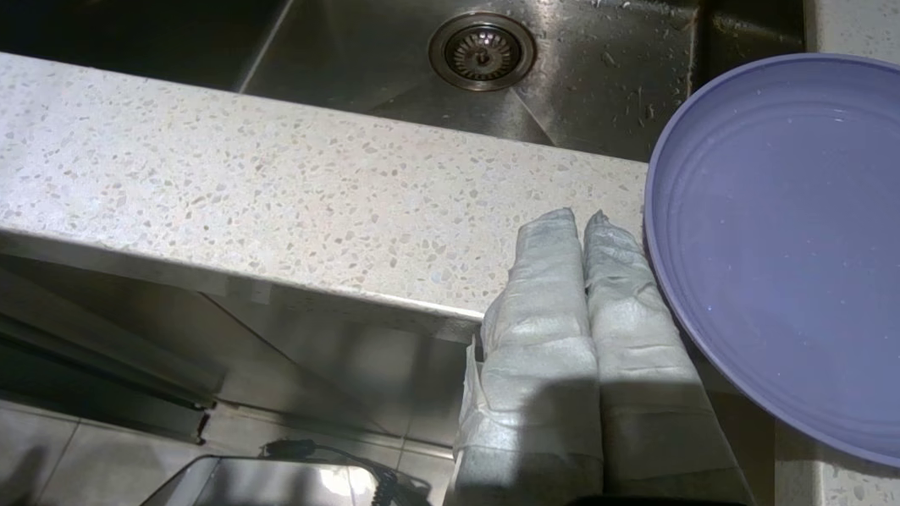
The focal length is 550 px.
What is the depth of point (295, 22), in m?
0.595
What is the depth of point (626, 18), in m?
0.617
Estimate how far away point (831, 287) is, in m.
0.244
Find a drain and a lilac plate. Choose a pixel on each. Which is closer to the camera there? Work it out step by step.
Drain: pixel (483, 45), depth ≈ 60.1 cm
Lilac plate: pixel (855, 201), depth ≈ 26.1 cm
Compare the depths: 26.1 < 60.1
Closer to the camera: lilac plate
